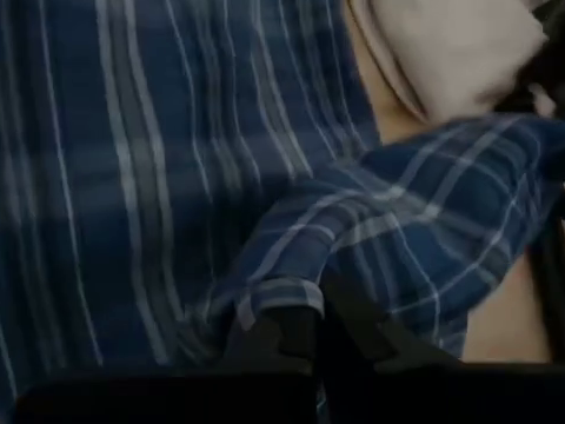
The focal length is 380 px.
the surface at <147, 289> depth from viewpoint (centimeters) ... 21.0
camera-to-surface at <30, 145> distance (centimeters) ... 19.1
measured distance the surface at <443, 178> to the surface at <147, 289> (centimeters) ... 16.4
